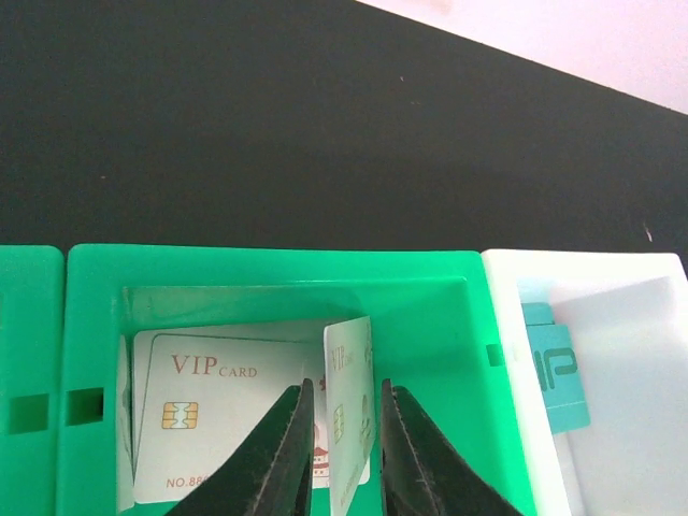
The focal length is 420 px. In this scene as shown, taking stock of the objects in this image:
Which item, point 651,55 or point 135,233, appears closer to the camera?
point 135,233

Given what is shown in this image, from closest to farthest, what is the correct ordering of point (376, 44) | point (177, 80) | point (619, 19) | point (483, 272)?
1. point (483, 272)
2. point (177, 80)
3. point (376, 44)
4. point (619, 19)

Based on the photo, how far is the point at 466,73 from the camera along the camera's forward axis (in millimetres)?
294

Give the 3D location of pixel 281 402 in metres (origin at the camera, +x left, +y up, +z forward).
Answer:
(0.012, -0.027, 0.080)

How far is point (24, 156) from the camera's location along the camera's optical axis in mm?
166

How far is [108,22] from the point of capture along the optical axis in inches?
7.78

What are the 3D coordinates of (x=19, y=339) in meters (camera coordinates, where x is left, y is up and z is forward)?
(0.066, -0.016, 0.084)

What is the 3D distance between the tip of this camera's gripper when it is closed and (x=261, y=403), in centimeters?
7.3

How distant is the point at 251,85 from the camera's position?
219 millimetres

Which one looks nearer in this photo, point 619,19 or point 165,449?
point 165,449

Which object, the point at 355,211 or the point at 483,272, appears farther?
the point at 355,211

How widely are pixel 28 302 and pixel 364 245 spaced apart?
0.152 metres

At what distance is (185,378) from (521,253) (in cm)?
12.8

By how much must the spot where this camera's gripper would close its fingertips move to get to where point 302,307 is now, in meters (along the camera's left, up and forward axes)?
(0.016, 0.017, 0.053)

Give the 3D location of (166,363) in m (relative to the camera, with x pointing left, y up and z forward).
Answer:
(0.063, -0.036, 0.148)

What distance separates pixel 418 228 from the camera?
23.5 cm

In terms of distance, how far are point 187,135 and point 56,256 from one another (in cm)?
12.0

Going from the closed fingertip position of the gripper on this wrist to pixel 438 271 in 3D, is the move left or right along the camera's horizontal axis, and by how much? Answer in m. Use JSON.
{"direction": "right", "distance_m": 0.029}

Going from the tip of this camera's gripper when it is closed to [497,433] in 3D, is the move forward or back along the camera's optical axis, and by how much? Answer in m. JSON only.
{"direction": "forward", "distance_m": 0.031}

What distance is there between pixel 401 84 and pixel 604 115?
0.676 feet

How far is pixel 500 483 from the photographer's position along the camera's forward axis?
0.409 feet

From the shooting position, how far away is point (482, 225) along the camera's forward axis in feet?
0.842

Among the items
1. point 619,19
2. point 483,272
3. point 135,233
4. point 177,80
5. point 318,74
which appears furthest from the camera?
point 619,19

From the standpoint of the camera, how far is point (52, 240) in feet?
0.527

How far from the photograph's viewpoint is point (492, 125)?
0.290m

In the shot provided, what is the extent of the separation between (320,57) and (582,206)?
21.1 centimetres

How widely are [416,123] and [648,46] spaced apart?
0.240 meters
